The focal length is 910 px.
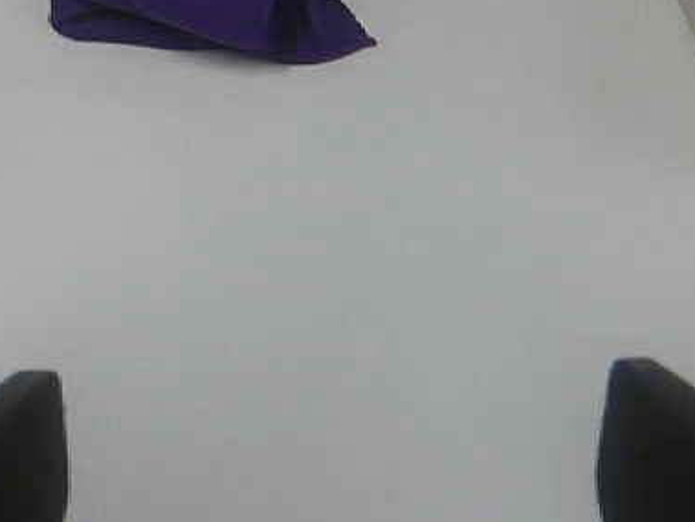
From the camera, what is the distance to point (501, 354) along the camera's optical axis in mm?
399

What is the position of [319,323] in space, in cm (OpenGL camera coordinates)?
(-1.2, -2.8, -41.3)

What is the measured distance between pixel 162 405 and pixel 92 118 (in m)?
0.18

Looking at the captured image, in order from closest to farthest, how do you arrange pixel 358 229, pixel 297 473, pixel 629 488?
pixel 629 488
pixel 297 473
pixel 358 229

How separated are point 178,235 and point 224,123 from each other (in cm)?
7.7

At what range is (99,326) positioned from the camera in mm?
418

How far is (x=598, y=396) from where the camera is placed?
1.263ft

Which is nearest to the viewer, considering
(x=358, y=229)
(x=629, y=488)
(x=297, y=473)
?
(x=629, y=488)

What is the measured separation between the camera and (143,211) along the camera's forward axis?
0.46 metres

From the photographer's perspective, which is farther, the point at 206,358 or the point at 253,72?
the point at 253,72

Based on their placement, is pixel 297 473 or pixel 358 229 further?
pixel 358 229

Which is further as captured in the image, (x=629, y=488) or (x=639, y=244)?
(x=639, y=244)

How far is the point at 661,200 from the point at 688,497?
1.226 ft

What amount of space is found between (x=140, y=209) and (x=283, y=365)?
118 mm

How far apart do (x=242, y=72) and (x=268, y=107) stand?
0.03 m

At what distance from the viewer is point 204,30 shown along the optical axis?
52.9 cm

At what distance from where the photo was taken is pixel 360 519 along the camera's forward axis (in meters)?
0.36

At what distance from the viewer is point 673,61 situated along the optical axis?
0.51 meters

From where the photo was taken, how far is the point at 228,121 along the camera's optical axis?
0.49 metres

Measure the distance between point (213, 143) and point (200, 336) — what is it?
0.12 metres

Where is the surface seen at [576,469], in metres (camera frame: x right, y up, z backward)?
(0.088, -0.080, -0.366)

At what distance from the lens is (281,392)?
1.287ft

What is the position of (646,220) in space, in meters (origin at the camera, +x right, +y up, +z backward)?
(0.142, 0.020, -0.442)
